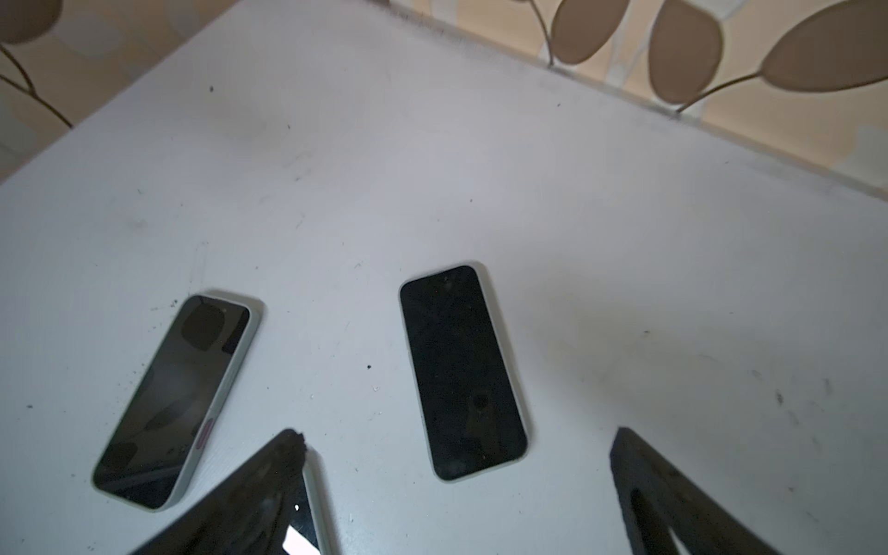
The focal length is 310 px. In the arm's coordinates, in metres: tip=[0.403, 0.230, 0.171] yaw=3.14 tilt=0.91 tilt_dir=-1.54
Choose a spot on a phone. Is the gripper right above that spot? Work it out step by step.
Phone: pixel (476, 434)
Going straight down, the gripper lands at: (460, 435)
Error right in the picture ≈ 0.012 m
Error up in the picture ≈ 0.000 m
Picture right, in the arm's axes = (cos(yaw), sin(yaw)) = (cos(3.14), sin(3.14)) = (-1.000, 0.002)
Picture up, in the arm's axes = (-sin(yaw), cos(yaw)) = (-0.002, -1.000)
Move = error right × picture right + error up × picture up = 0.012 × (-1.000, 0.002) + 0.000 × (-0.002, -1.000) = (-0.012, 0.000) m
Goal = tip + move = (0.403, 0.230) + (-0.012, 0.000) = (0.391, 0.230) m
Length of the move = √((-0.012)² + 0.000²) = 0.012 m
Lined up (within 0.02 m)? 0.012 < 0.02, so yes
